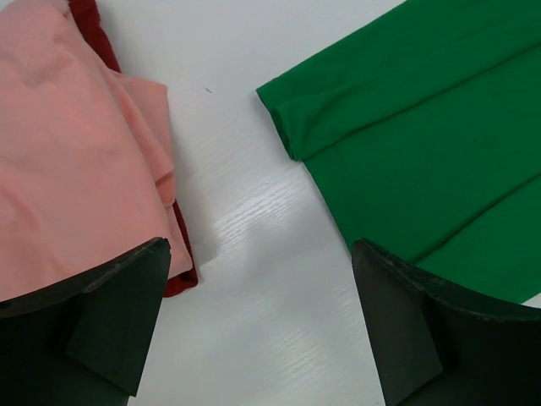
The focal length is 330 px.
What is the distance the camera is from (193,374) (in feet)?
0.896

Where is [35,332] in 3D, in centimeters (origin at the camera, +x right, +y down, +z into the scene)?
(-4.8, 2.5, 6.6)

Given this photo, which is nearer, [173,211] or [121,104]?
[121,104]

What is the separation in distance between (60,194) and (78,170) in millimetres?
25

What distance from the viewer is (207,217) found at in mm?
276

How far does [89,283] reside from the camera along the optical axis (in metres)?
0.092

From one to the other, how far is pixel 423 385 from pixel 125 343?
88 millimetres

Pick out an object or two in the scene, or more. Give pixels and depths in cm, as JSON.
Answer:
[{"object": "pink shirt", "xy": [68, 144], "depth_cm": 22.1}, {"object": "dark red shirt", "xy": [95, 34], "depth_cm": 26.3}, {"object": "green shirt", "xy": [423, 127], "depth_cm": 26.2}]

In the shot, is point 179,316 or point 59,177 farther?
point 179,316

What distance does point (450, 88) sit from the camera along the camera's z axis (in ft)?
0.855

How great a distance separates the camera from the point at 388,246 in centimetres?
26.2

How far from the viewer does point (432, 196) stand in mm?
260

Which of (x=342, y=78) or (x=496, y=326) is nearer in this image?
(x=496, y=326)

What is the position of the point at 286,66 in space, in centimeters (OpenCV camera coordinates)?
(1.1, -11.8, 27.4)

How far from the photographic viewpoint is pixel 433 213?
259 millimetres

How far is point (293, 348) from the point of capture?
267 millimetres

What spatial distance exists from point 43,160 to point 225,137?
13.2cm

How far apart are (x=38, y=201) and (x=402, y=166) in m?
0.278
